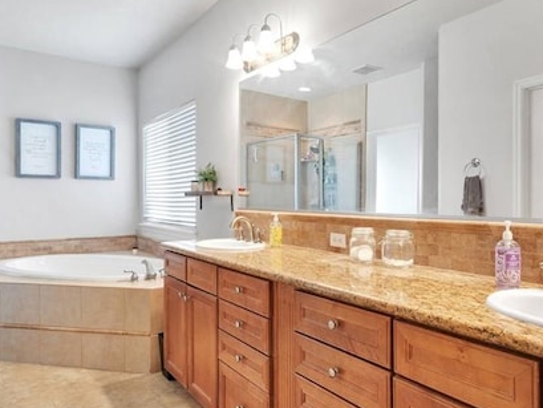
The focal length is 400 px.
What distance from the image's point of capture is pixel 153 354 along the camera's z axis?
2.64 m

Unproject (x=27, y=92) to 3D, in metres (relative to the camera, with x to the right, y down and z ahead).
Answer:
(-2.31, -1.05, 3.80)

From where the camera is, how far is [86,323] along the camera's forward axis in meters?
2.72

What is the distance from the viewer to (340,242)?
2006 millimetres

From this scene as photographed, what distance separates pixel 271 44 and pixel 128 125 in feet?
8.28

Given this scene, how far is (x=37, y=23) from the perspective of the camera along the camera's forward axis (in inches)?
127

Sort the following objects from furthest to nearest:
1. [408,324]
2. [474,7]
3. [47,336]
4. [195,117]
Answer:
[195,117], [47,336], [474,7], [408,324]

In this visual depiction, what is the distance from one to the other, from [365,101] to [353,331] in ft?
3.83

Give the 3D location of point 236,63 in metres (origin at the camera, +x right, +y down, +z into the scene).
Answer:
(-0.22, -0.91, 2.59)

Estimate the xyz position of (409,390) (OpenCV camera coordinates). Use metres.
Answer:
(0.34, 0.46, 0.98)

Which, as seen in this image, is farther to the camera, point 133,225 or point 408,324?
point 133,225

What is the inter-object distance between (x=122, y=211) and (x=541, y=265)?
3973mm

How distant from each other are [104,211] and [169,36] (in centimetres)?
192

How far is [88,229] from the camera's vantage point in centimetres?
413

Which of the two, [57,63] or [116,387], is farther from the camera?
[57,63]

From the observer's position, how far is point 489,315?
0.91m

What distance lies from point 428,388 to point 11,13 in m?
3.71

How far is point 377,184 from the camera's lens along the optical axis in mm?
1847

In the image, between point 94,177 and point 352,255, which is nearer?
point 352,255

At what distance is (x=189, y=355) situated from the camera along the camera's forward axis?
6.88 feet

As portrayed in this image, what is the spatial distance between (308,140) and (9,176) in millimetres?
3053

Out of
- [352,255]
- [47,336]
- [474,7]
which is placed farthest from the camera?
[47,336]

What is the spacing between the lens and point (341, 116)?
2052mm
